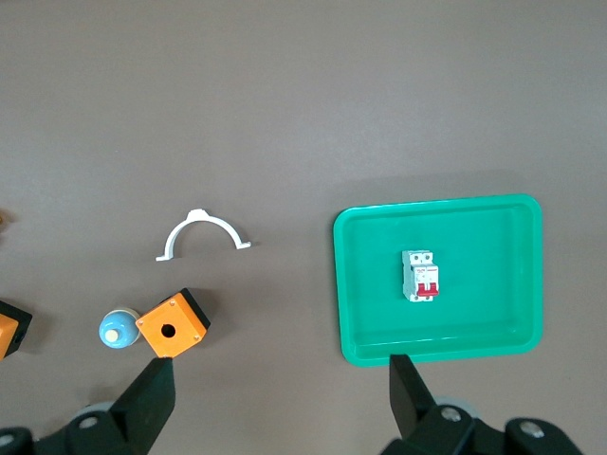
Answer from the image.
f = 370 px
**Question:** Give me the depth of the spot at x=573, y=269.
**Answer:** Approximately 61.0 centimeters

**Question:** Quick one: depth of the spot at x=375, y=77?
**Answer:** Approximately 56.9 centimeters

**Question:** Work out how far the spot at x=584, y=354 is from the camera's viewpoint.
**Answer:** Approximately 62.7 centimeters

**Question:** Estimate how far from the lens the spot at x=549, y=158 is.
**Answer:** Approximately 58.8 centimeters

**Question:** Is the gap between the camera and the spot at x=31, y=248 smaller than 30 centimeters? Reply YES or NO.
**Answer:** NO

**Question:** Estimate how far from the lens the spot at x=209, y=217 is.
**Answer:** Approximately 57.7 centimeters

**Question:** Camera-to-spot at x=405, y=215 range?
**Answer:** Approximately 59.4 centimeters

**Question:** I want to know how far the spot at x=405, y=215 is from the spot at x=209, y=217.
**Answer:** Approximately 31.3 centimeters

